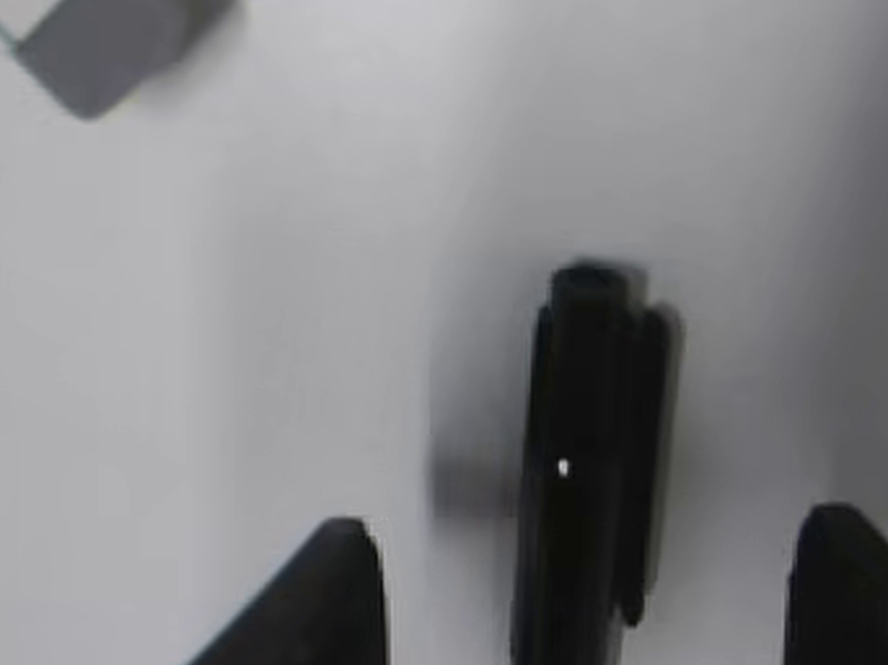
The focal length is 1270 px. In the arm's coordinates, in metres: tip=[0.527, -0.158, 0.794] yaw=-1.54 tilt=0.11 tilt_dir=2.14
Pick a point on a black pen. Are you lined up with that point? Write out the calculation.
Black pen: at (573, 653)
Going straight down, the gripper lands at: (594, 559)
Gap right in the picture: about -0.001 m
Gap up in the picture: about -0.013 m
Picture right, in the arm's axes = (cos(yaw), sin(yaw)) = (cos(-1.54), sin(-1.54)) = (0.031, -1.000)
Picture up, in the arm's axes = (-sin(yaw), cos(yaw)) = (1.000, 0.031)
Move = gap right * picture right + gap up * picture up = -0.001 * (0.031, -1.000) + (-0.013) * (1.000, 0.031) = (-0.013, 0.001) m
Target = tip + move = (0.527, -0.158) + (-0.013, 0.001) = (0.514, -0.157) m
Length of the move = sqrt((-0.013)^2 + 0.001^2) = 0.013 m
Lined up (within 0.02 m)? 0.013 < 0.02, so yes
